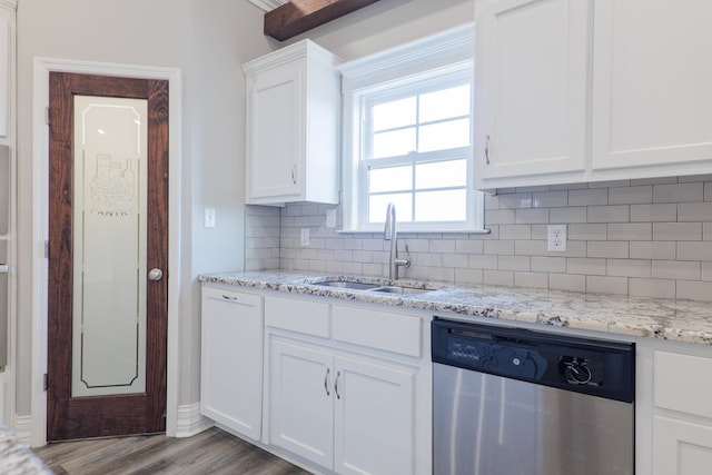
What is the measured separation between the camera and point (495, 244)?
213 centimetres

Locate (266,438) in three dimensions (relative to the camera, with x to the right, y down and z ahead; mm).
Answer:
(-472, 1061, 2176)

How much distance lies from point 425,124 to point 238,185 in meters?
1.30

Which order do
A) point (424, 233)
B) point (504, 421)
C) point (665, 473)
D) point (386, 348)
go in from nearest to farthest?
point (665, 473)
point (504, 421)
point (386, 348)
point (424, 233)

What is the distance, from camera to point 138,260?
8.09ft

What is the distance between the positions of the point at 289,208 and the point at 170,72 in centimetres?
114

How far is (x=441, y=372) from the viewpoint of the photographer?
5.08ft

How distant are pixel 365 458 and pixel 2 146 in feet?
8.23

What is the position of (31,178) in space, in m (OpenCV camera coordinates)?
(-1.82, -0.33, 2.31)

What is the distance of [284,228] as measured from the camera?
307 centimetres

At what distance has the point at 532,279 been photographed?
79.3 inches

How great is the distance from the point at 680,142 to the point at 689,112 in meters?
0.10

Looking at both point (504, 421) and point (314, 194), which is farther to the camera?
point (314, 194)

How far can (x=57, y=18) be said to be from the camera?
7.68ft

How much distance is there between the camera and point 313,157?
8.31 feet

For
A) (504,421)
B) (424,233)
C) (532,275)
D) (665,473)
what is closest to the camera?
(665,473)

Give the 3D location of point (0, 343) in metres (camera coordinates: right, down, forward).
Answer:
(-1.97, 0.58, 2.28)

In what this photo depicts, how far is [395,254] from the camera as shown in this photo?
2318 mm

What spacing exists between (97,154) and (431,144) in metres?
1.97

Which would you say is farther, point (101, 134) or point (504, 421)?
point (101, 134)

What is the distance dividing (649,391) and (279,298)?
5.04 feet

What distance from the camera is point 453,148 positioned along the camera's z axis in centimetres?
235

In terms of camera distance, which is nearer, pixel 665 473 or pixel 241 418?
pixel 665 473
